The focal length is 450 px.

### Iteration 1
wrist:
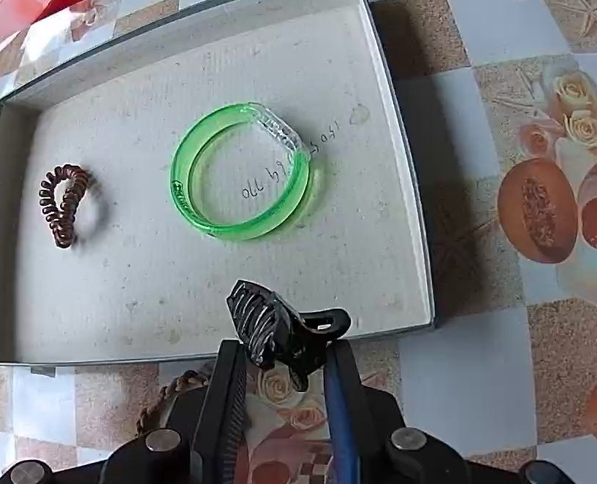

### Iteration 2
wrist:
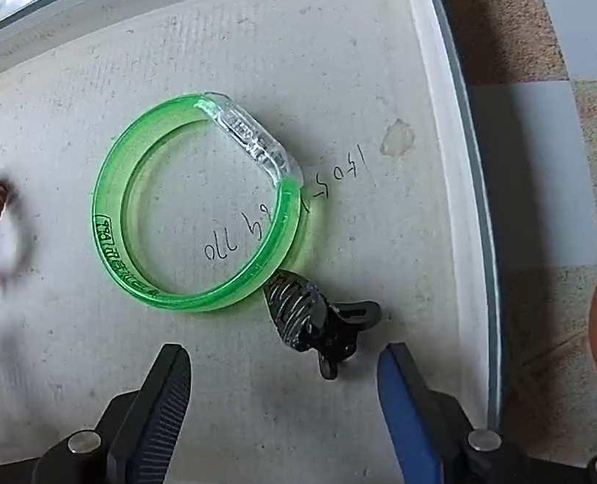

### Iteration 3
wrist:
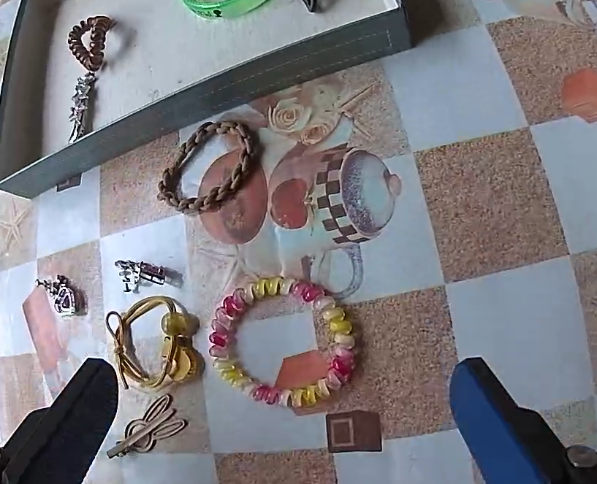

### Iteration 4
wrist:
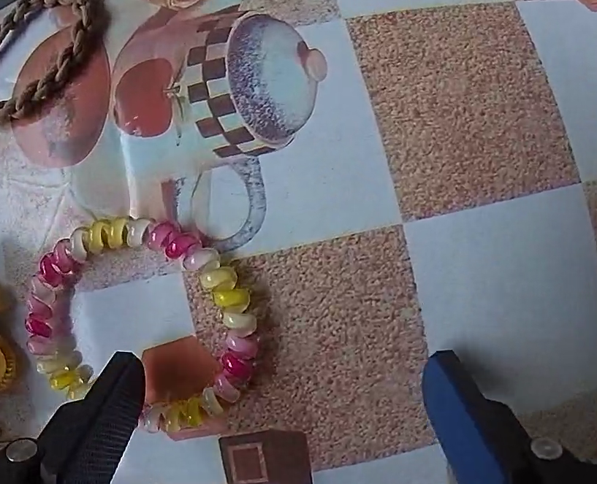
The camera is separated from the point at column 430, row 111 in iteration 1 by 23 cm.
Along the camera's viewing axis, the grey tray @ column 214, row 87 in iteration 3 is 23 cm out.
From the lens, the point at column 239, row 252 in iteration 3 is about 23 cm away.
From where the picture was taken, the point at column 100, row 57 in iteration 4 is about 13 cm away.
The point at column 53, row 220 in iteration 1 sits 26 cm from the camera.
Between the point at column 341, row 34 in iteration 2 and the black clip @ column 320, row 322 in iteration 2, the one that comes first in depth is the black clip @ column 320, row 322 in iteration 2.
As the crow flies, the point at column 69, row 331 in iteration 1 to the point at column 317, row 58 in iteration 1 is 23 cm.
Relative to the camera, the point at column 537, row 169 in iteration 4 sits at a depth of 12 cm.
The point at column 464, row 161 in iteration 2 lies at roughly 12 cm from the camera.
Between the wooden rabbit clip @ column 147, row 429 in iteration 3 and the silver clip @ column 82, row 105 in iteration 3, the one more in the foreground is the wooden rabbit clip.
